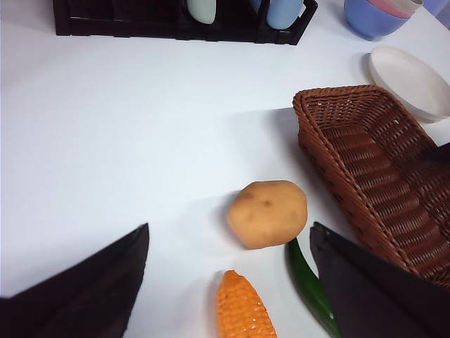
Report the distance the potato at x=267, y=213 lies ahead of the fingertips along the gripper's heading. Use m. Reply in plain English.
Approx. 0.145 m.
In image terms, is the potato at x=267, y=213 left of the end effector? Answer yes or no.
No
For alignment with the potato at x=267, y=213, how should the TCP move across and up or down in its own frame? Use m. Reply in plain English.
Shift 0.034 m to the right and 0.068 m down.
